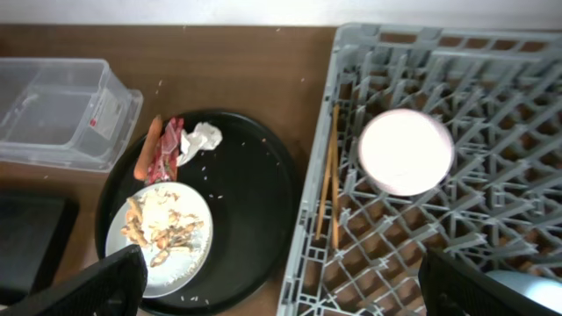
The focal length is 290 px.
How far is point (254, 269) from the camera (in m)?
0.446
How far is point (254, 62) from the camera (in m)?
0.627
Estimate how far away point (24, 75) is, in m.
0.631
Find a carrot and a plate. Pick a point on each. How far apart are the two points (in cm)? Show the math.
Carrot: at (154, 131), depth ≈ 54.4 cm
Plate: at (162, 272), depth ≈ 45.7 cm
Gap across the image ≈ 24.1 cm
Depth gap = 54.4 - 45.7 = 8.7 cm
Straight-line distance = √(gap across the image² + depth gap²) = √(24.1² + 8.7²) = 25.6 cm
